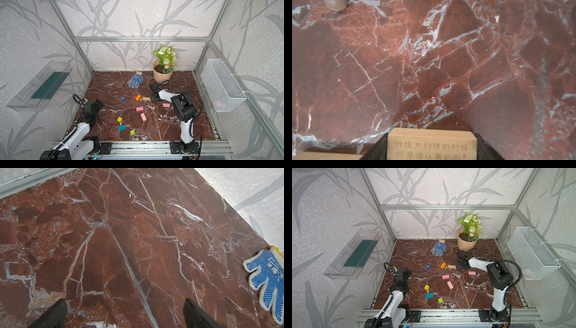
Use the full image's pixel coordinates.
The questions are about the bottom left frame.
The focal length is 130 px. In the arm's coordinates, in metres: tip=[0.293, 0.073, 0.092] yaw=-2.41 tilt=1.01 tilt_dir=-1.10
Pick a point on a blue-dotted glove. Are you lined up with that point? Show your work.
Blue-dotted glove: at (273, 282)
Spot straight below the gripper: (97, 307)
Gap right in the picture ≈ 0.429 m
Gap up in the picture ≈ 0.046 m
Picture right, in the arm's axes = (cos(yaw), sin(yaw)) = (cos(-2.41), sin(-2.41)) = (-0.744, -0.668)
Picture up, in the arm's axes = (-sin(yaw), cos(yaw)) = (0.668, -0.744)
Move = gap right × picture right + gap up × picture up = 0.429 × (-0.744, -0.668) + 0.046 × (0.668, -0.744) = (-0.288, -0.321) m
Target = tip + move = (0.293, 0.073) + (-0.288, -0.321) = (0.005, -0.248) m
Length of the move = √((-0.288)² + (-0.321)²) = 0.431 m
Lined up (within 0.02 m)? 0.431 ≥ 0.02, so no
